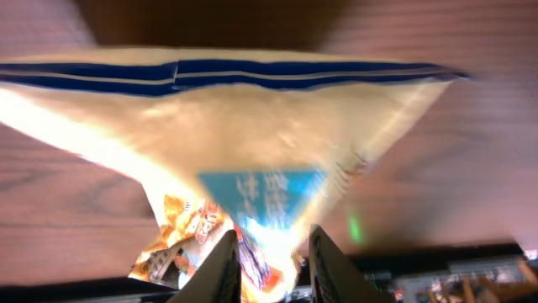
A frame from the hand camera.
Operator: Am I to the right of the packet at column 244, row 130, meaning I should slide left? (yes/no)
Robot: Yes.
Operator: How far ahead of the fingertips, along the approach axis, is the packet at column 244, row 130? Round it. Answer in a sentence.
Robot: The axial distance from the jaws to the packet at column 244, row 130 is 8 centimetres.
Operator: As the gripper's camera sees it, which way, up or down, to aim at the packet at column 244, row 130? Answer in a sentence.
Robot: To aim directly at the packet at column 244, row 130, the end effector must shift, in its own camera frame, up.
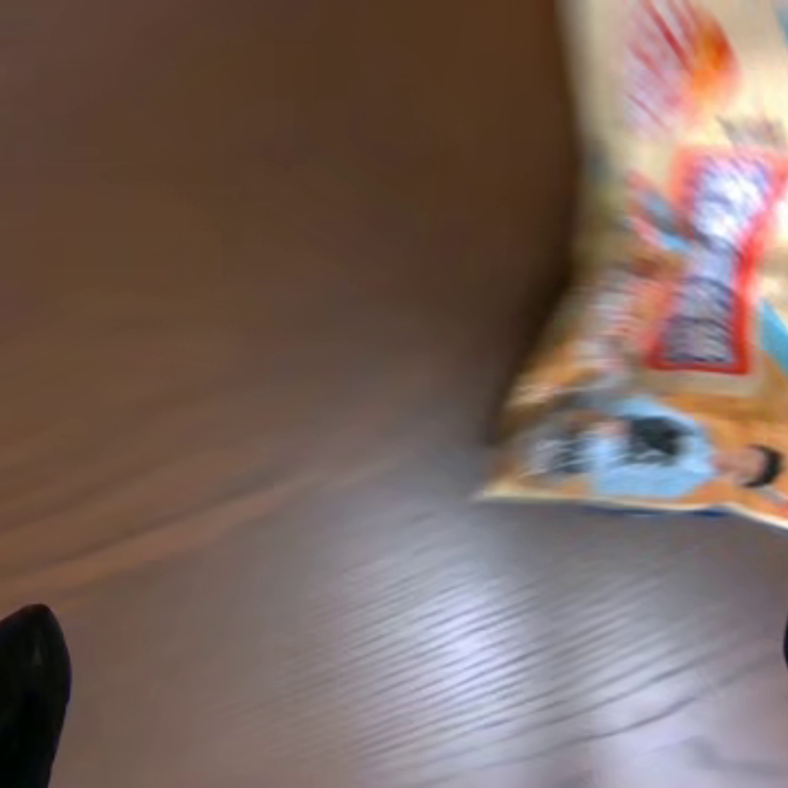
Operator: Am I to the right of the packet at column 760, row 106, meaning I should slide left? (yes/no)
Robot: No.
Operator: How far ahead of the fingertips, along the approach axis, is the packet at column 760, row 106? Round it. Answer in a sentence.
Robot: The axial distance from the jaws to the packet at column 760, row 106 is 17 centimetres.
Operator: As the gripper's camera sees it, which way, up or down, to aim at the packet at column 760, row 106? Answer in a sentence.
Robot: To aim directly at the packet at column 760, row 106, the end effector must shift, in its own camera frame, up.
